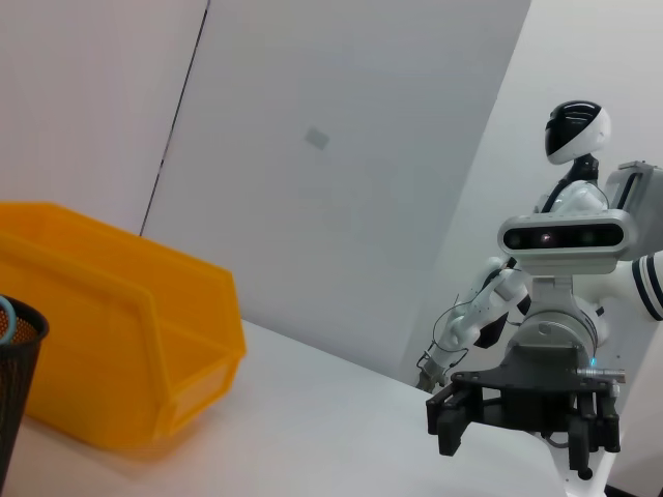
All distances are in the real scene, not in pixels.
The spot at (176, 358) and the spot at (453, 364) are 1598 millimeters apart.
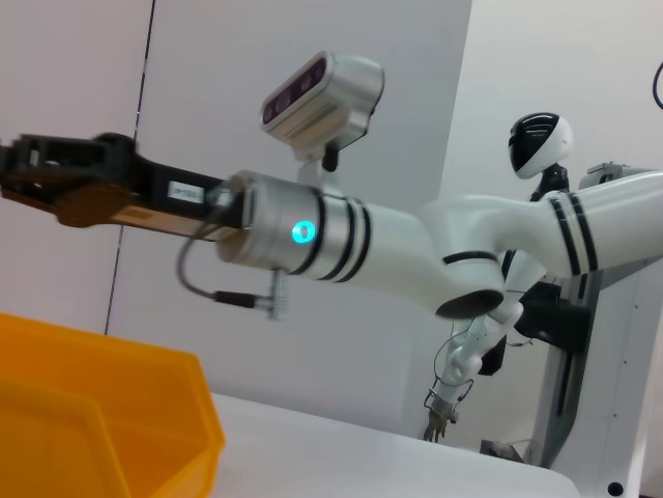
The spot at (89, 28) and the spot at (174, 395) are 443 millimeters apart.
